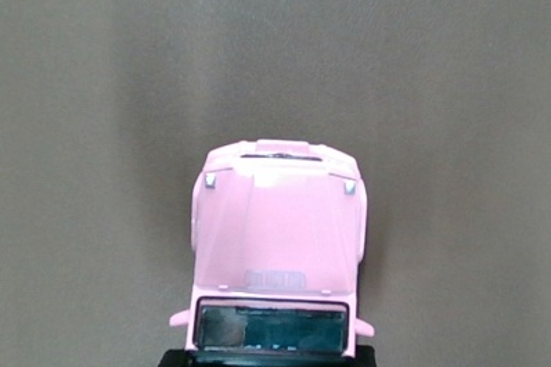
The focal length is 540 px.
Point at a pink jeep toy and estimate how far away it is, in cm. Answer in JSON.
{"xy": [278, 205], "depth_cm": 14.3}
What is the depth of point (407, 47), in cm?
17.3
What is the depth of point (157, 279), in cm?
18.2
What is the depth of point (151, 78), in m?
0.173
